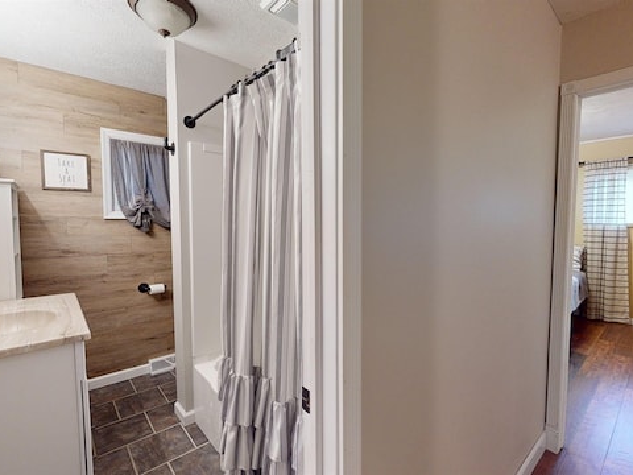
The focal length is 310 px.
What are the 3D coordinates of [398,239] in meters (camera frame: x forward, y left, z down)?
(0.78, -0.21, 0.01)

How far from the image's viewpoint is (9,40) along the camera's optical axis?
1.93 metres

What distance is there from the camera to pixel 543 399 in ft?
5.73

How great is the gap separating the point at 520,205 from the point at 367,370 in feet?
3.52

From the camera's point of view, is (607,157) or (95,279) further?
(607,157)

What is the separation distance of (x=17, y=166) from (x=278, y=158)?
213 centimetres

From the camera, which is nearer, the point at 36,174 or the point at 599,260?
the point at 36,174

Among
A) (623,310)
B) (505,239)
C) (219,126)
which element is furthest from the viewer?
(623,310)

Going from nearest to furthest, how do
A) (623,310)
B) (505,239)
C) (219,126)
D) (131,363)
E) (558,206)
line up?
(505,239) → (558,206) → (219,126) → (131,363) → (623,310)

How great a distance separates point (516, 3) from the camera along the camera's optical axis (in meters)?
1.19

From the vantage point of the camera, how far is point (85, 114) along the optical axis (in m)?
2.41

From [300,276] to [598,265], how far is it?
4.74 meters

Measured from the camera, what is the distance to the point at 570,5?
4.80 feet

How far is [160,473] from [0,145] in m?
2.29

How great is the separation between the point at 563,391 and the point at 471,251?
1455 mm

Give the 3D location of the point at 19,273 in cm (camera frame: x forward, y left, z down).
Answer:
(207, 194, 24)

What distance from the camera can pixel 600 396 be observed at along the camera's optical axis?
7.67 feet

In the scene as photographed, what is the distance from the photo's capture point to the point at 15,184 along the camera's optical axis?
2.13 metres

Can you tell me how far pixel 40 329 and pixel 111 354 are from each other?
1.28 metres

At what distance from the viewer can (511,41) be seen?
117 centimetres

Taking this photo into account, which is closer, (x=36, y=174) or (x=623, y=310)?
(x=36, y=174)

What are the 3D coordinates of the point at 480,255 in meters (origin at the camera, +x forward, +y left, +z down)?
(1.07, -0.58, 0.06)

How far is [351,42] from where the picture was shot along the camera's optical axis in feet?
2.07
